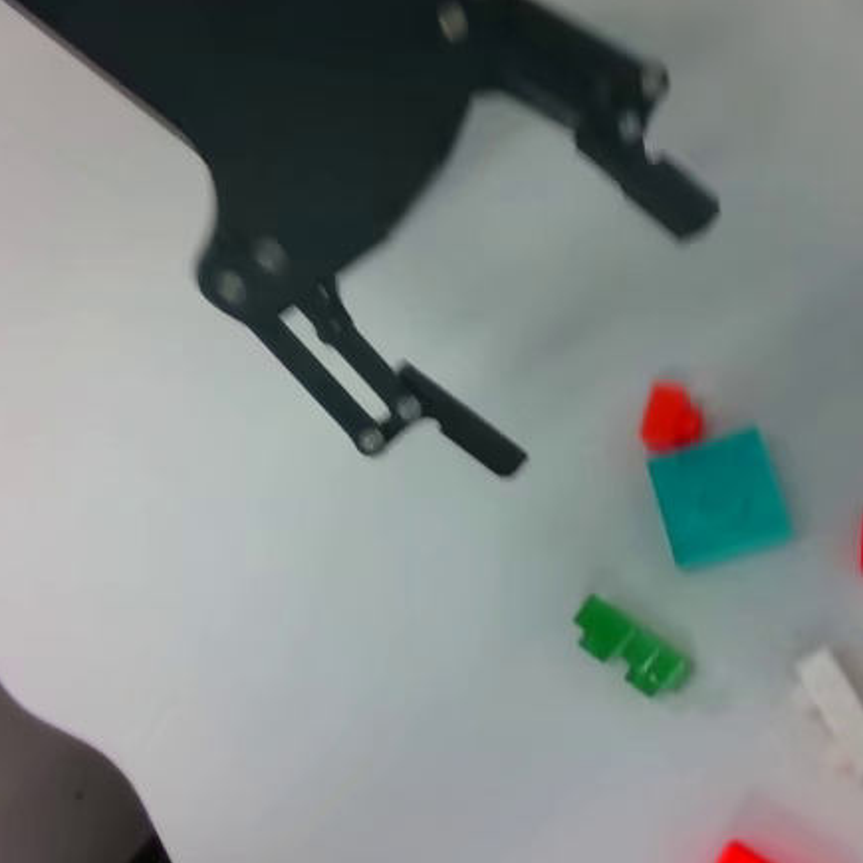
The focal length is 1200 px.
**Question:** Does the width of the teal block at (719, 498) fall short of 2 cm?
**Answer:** No.

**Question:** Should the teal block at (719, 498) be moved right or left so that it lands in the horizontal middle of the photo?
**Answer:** left

